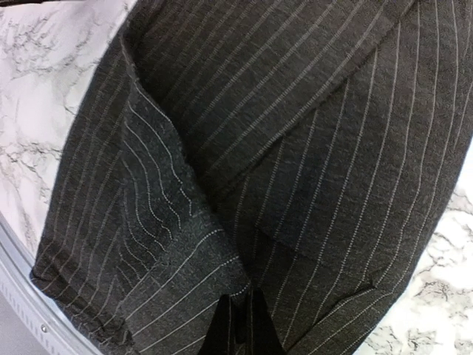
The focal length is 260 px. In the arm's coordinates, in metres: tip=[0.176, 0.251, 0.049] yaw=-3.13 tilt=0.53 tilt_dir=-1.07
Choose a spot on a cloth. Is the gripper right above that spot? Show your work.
Cloth: pixel (271, 146)
Spot straight below the gripper: (249, 276)
Offset right in the image ≈ 0.012 m
Offset up in the image ≈ 0.066 m
Image right, in the arm's axes = (cos(yaw), sin(yaw)) = (cos(-3.13), sin(-3.13)) = (-1.000, -0.012)
Image up, in the arm's axes = (-sin(yaw), cos(yaw)) = (0.012, -1.000)
Move = offset right × image right + offset up × image up = 0.012 × (-1.000, -0.012) + 0.066 × (0.012, -1.000) = (-0.011, -0.066) m
Target = tip + move = (0.176, 0.251) + (-0.011, -0.066) = (0.165, 0.185) m
Length of the move = √((-0.011)² + (-0.066)²) = 0.067 m
Lined up (within 0.02 m)? 0.067 ≥ 0.02, so no
